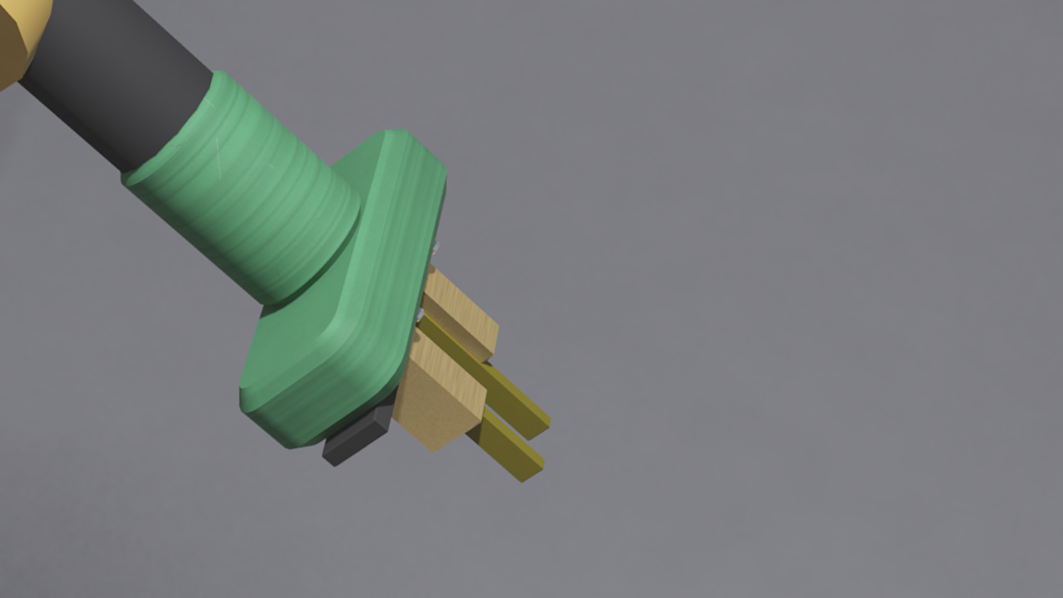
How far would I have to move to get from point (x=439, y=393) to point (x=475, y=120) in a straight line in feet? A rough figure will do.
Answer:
Around 6 feet
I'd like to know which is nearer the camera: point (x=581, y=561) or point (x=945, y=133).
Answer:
Point (x=581, y=561)
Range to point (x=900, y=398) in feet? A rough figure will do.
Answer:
Around 7 feet
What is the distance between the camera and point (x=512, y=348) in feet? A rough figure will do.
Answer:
Around 7 feet
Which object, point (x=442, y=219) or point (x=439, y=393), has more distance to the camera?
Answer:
Point (x=442, y=219)
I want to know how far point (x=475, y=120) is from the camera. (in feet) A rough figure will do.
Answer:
Around 8 feet
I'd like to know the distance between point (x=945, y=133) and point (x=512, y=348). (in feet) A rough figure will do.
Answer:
Around 2 feet
